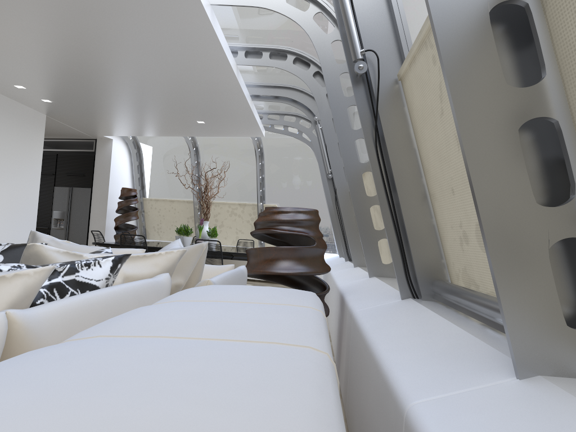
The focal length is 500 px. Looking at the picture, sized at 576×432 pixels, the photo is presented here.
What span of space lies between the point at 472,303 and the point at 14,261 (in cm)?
199

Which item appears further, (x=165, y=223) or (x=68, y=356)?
(x=165, y=223)

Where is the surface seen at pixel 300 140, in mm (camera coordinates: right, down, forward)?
(244, -1526, 10062)

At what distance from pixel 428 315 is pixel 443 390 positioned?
3.07 ft

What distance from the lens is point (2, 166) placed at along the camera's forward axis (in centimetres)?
780

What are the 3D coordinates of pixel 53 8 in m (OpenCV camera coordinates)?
(-2.08, -1.84, 4.43)

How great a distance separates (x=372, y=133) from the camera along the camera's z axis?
2761 mm

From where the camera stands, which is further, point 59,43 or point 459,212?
point 59,43

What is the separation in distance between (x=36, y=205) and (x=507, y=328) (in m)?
9.12

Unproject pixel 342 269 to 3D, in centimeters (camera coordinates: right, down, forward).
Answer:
(65, 64, 595)

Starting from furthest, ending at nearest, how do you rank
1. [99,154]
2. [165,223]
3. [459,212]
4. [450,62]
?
[165,223], [99,154], [459,212], [450,62]

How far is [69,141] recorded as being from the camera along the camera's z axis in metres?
11.7

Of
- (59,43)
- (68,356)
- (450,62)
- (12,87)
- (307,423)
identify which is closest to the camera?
(307,423)

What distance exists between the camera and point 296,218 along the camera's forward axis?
3.45 meters

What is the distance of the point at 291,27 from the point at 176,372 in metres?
5.17

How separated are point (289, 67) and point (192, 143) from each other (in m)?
5.73

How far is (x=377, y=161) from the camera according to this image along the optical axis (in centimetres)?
275

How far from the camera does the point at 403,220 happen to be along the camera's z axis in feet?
8.96

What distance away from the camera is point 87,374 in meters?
0.54

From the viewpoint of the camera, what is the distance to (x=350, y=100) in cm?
433

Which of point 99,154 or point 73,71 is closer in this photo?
point 73,71

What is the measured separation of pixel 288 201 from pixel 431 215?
330 inches

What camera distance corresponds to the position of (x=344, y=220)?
581 cm
